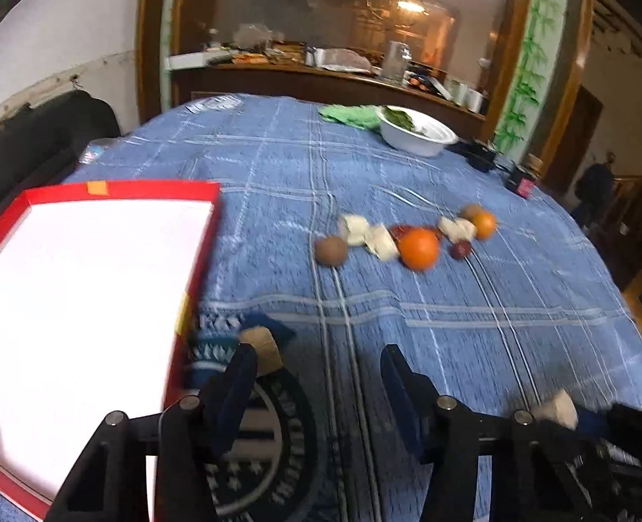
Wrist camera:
How far off is the red tray at (114, 190) from whoever took this picture?
7.4 inches

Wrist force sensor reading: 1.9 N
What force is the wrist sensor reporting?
The wrist sensor is reporting 1.9 N.

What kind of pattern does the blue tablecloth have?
It has pale lines that cross each other over the blue fabric.

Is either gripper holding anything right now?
No, nothing is held

For this image, determine the depth of the surface at (247, 207).
8.9 inches

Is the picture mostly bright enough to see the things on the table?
Yes, the table is well lit

